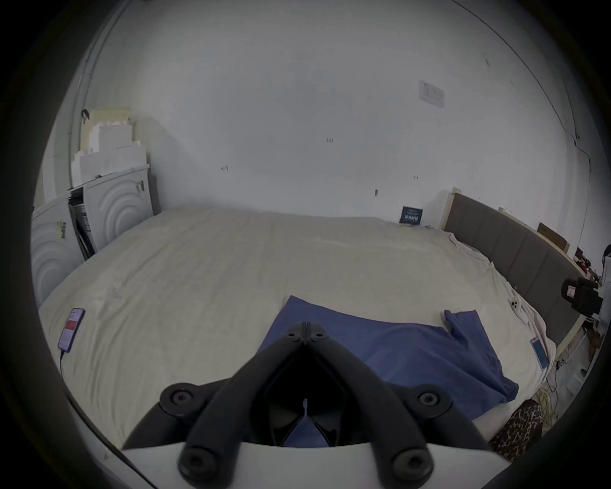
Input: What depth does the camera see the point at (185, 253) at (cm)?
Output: 56.6
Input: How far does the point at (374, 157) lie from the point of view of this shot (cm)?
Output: 97.2
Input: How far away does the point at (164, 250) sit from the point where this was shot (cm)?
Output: 56.2
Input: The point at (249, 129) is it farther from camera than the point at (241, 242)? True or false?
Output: true
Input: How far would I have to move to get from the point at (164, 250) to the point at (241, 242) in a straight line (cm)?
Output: 31.8
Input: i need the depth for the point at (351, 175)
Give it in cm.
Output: 102.8
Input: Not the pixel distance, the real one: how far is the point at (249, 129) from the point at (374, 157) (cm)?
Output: 77.3
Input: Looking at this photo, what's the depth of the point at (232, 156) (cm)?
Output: 97.3
